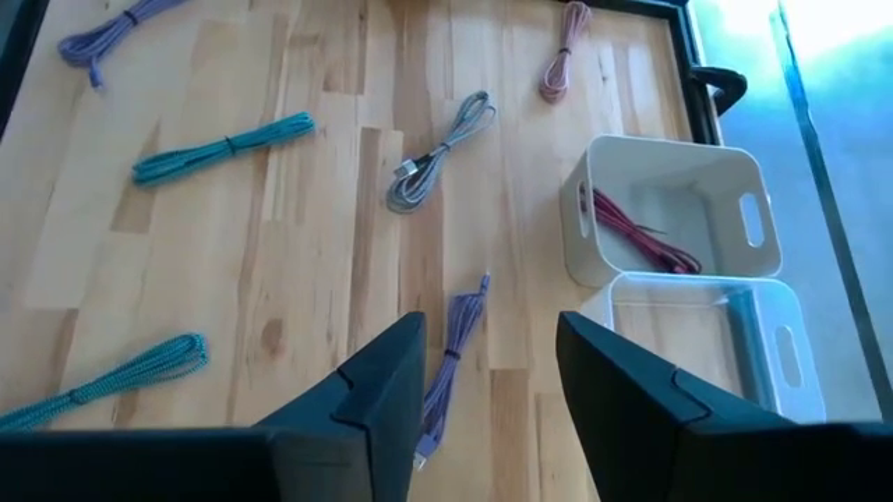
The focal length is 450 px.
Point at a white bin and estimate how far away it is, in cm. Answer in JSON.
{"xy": [687, 188], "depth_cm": 52.6}
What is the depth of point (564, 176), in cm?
51.3
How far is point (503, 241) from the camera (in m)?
0.473
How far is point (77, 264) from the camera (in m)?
0.386
